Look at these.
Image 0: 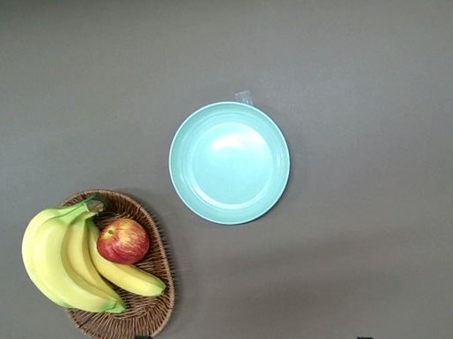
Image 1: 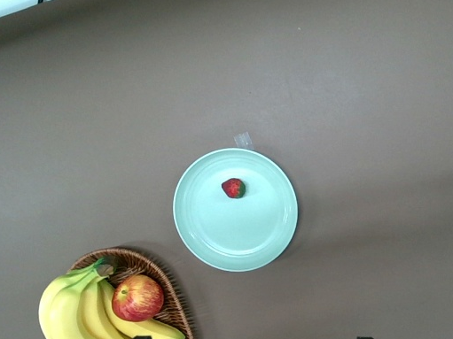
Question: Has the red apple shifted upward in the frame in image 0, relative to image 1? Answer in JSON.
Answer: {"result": "yes"}

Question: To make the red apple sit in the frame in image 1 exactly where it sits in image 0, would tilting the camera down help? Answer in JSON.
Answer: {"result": "yes"}

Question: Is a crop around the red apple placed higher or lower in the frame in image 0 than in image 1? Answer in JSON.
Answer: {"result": "higher"}

